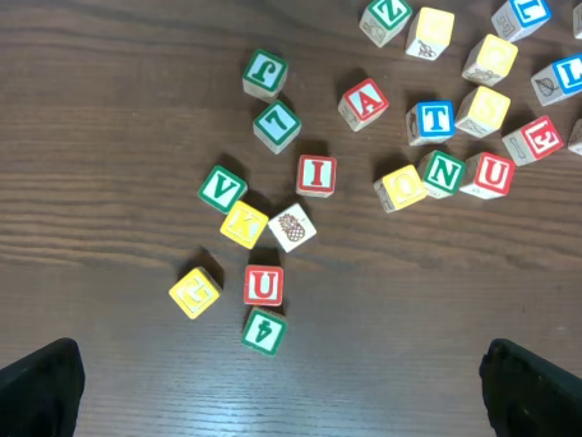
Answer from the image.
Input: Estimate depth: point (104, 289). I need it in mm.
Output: 355 mm
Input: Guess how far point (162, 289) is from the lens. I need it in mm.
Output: 358 mm
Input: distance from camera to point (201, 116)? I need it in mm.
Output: 371 mm
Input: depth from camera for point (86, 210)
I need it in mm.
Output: 359 mm
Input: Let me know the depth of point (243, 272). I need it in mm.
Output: 364 mm
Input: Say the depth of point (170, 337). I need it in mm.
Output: 356 mm
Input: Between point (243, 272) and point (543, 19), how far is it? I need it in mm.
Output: 344 mm
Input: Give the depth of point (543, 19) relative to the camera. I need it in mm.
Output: 366 mm
